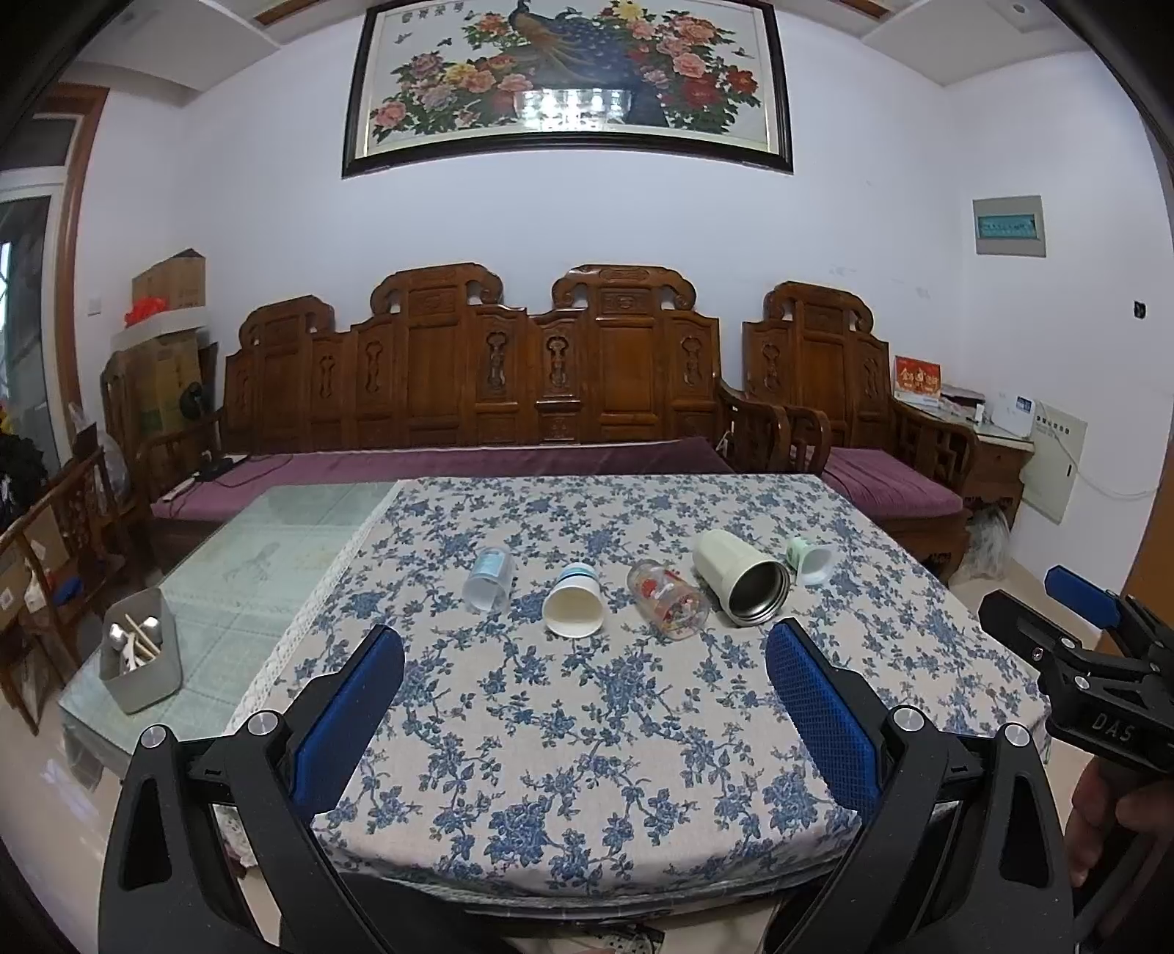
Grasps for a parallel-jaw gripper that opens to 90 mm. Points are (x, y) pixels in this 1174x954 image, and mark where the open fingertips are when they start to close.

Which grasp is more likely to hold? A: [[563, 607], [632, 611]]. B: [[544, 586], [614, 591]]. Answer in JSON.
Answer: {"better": "B", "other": "finger_hits_object"}

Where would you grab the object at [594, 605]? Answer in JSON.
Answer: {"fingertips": [[548, 587], [610, 594]]}

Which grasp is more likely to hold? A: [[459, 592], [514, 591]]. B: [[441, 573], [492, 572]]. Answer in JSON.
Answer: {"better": "A", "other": "finger_hits_object"}

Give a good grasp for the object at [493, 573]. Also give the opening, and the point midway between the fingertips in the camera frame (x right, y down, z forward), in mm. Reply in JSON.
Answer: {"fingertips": [[459, 588], [524, 589]], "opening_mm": 86, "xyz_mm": [-123, 116, 566]}

